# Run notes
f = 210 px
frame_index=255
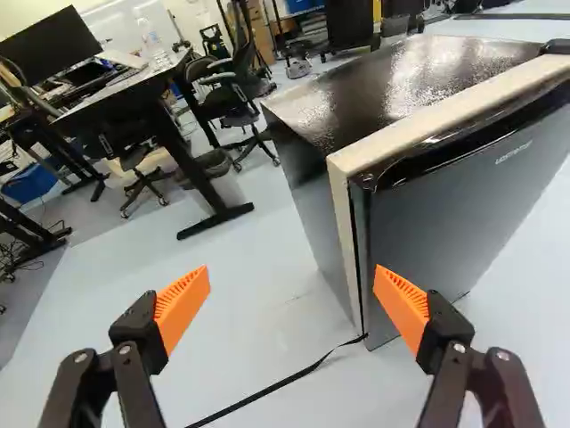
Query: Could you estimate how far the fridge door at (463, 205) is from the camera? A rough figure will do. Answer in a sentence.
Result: The depth of the fridge door at (463, 205) is 32 cm.
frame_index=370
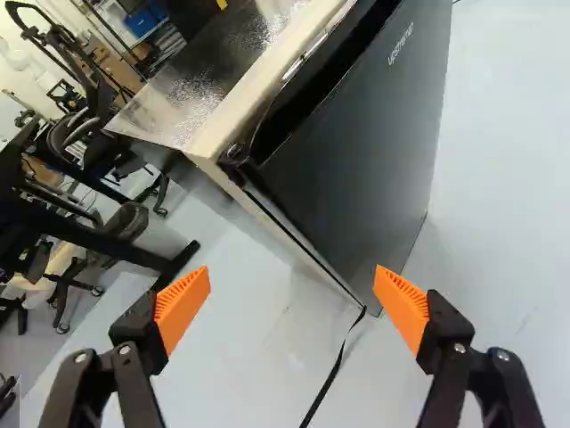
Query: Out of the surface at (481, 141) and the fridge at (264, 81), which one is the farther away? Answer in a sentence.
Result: Given the surface at (481, 141) and the fridge at (264, 81), the farther one from the lens is the surface at (481, 141).
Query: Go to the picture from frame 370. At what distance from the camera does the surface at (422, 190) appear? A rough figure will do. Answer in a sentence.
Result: From where the picture was taken, the surface at (422, 190) is about 59 cm away.
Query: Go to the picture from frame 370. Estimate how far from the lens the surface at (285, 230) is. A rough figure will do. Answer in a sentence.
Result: The surface at (285, 230) appears at a camera distance of 24 cm.
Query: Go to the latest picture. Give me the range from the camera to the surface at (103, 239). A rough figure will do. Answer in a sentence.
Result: The depth of the surface at (103, 239) is 91 cm.
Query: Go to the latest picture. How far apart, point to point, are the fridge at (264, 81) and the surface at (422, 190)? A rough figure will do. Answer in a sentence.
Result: The fridge at (264, 81) and the surface at (422, 190) are 57 cm apart.
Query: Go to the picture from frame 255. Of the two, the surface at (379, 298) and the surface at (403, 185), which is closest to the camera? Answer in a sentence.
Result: Checking the surface at (379, 298) against the surface at (403, 185), the one with less depth is the surface at (379, 298).
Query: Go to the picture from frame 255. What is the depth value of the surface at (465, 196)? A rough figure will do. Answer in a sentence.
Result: The camera sees the surface at (465, 196) at a depth of 31 cm.
